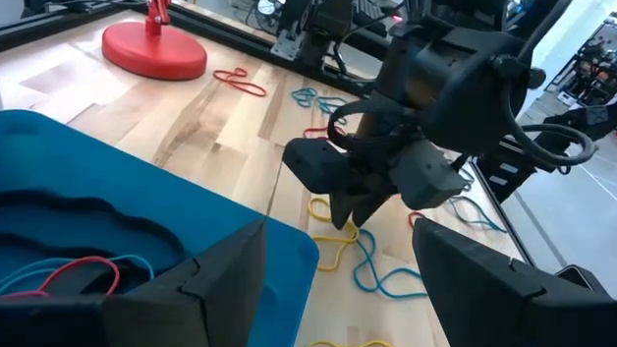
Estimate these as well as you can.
In three-dimensional space, how far apart are pixel (228, 230) and pixel (432, 313)? Tell me briefly.
Somewhere around 23.1 centimeters.

Work out how far pixel (228, 230) is from the camera's viewpoint. Tell me briefly.
About 25.4 centimeters from the camera.

How much distance separates the camera from pixel (332, 67)? Tell me briefly.
About 76.0 centimeters from the camera.

